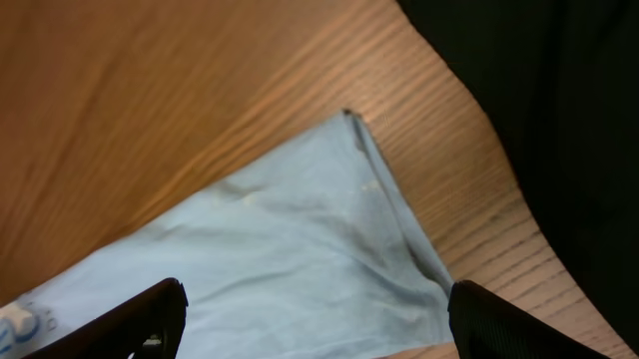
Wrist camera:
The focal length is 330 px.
[request] Tell me which way, left or right, the TCP should go for the black garment seen at column 540, row 54.
[reply] right
[request] Tell me if the tool tip is pointed at the grey garment seen at column 294, row 245 with no more than 1.7 inches of miss. Answer yes or no.
[reply] No.
[request] Does the TCP fall short of the grey garment seen at column 294, row 245 after 7 inches along its heading? Answer yes or no.
[reply] No.
